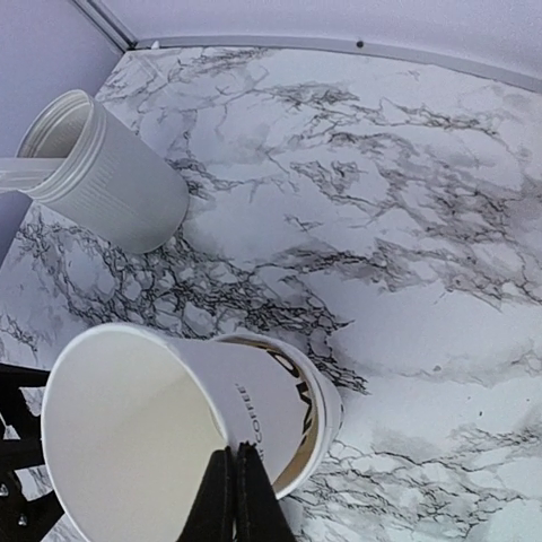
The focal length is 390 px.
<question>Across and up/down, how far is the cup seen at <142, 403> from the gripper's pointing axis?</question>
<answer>left 1.5 inches, down 1.3 inches</answer>
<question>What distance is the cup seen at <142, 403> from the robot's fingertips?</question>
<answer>3.0 inches</answer>
